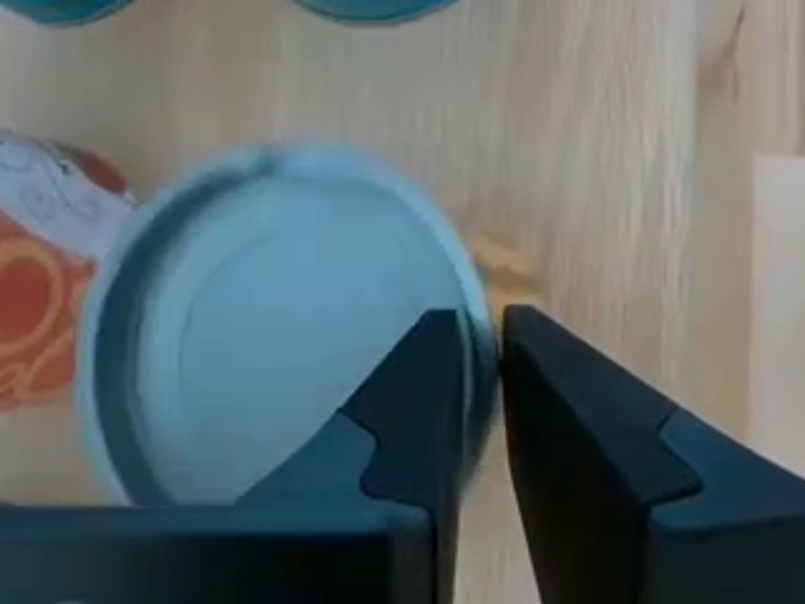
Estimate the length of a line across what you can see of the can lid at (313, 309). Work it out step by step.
True span: about 5.8 cm
Edges: (83, 359), (477, 275)
Span in pixels = sqrt((477 - 83)^2 + (359 - 275)^2) = 403 px
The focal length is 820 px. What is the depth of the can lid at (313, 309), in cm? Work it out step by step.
Depth = focal length * true span / span in pixels = 820 * 5.8 / 403 = 11.8 cm
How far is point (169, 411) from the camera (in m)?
0.118
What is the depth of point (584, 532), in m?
0.072
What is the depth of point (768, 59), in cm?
29.4
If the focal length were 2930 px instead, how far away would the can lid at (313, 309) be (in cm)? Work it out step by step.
Depth = focal length * true span / span in pixels = 2930 * 5.8 / 403 = 42.2 cm
